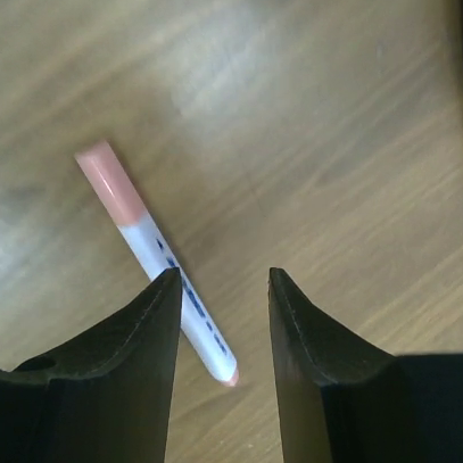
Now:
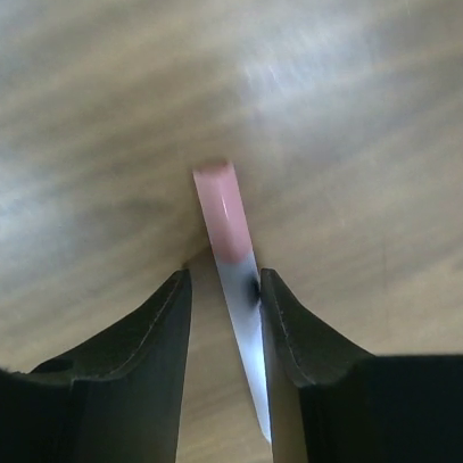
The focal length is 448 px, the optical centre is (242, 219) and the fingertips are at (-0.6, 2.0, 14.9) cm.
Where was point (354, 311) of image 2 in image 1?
[243, 242]
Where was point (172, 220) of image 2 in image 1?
[50, 198]
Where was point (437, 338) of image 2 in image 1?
[331, 249]
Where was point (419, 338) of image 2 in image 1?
[313, 253]
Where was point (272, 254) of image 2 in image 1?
[156, 201]
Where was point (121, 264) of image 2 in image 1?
[17, 252]
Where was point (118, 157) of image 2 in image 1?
out of view
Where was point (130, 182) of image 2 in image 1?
[0, 175]
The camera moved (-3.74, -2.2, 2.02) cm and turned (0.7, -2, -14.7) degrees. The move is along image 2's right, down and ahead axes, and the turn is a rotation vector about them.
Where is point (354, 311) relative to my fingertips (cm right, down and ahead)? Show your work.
Match in image 1: (243, 242)
Lens distortion: small
With the camera's turn undone = (243, 242) rotated by (-0.7, 2, 14.7) degrees = (252, 249)
Parallax in x = 252 − 354 = -102 px
Pixels from centre = 252 − 242 = 10 px
Depth = (focal length × move right − pixels from centre × move ahead) / parallax = (448 × (-3.74) − 10 × 2.02) / (-102) = (-1675.52 − 20.2) / (-102) = -1695.72 / (-102) = 16.6 cm
Right of the camera = (x − centre x) × depth / focal length = (354 − 242) × 16.6 / 448 = 4.2 cm
Down from the camera = (y − centre y) × depth / focal length = (311 − 219) × 16.6 / 448 = 3.4 cm
Offset = (right, down, depth) − fingertips = (4.2, 3.4, 16.6) − (-0.6, 2.0, 14.9) = (4.8, 1.4, 1.7) cm
Would the fingertips close on that exact spot? no
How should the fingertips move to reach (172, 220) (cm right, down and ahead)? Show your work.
Match in image 1: (50, 198)
Lens distortion: small
With the camera's turn undone = (50, 198) rotated by (-0.7, 2, 14.7) degrees = (79, 158)
Parallax in x = 79 − 172 = -93 px
Pixels from centre = 79 − 242 = -163 px
Depth = (focal length × move right − pixels from centre × move ahead) / parallax = (448 × (-3.74) − (-163) × 2.02) / (-93) = (-1675.52 − (-329.26)) / (-93) = -1346.26 / (-93) = 14.5 cm
Right of the camera = (x − centre x) × depth / focal length = (172 − 242) × 14.5 / 448 = -2.3 cm
Down from the camera = (y − centre y) × depth / focal length = (220 − 219) × 14.5 / 448 = 0.0 cm
Offset = (right, down, depth) − fingertips = (-2.3, 0.0, 14.5) − (-0.6, 2.0, 14.9) = (-1.7, -2.0, -0.4) cm
Would the fingertips close on that exact spot? maybe
